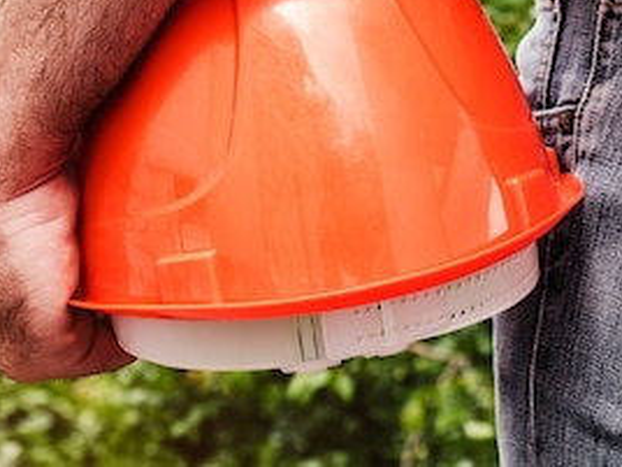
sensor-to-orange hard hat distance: 117.7 cm
